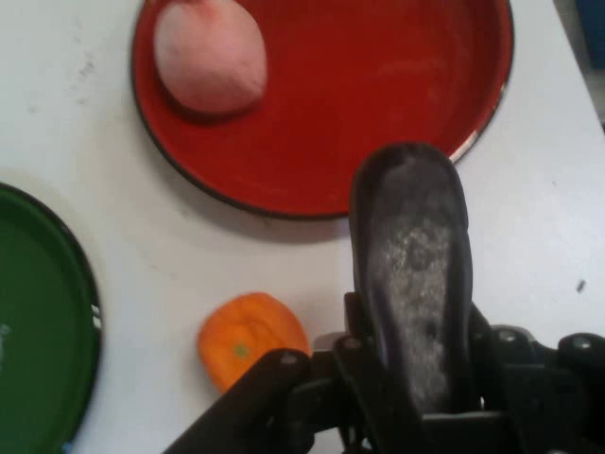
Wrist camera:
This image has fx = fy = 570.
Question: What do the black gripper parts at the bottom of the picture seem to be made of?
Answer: Black plastic or metal

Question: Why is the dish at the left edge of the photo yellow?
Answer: The dish at the left edge is actually green, not yellow.

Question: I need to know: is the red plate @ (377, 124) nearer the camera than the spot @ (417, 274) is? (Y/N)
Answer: N.

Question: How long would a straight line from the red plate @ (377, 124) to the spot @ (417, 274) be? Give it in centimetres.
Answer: My estimate is 22.9 cm.

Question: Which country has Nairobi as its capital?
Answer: Kenya

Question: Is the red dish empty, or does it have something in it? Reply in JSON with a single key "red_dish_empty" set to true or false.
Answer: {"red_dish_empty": false}

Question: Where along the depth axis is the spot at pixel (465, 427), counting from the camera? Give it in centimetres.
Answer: Depth: 11.0 cm.

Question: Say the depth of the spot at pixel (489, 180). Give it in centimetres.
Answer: Approximately 35.7 cm.

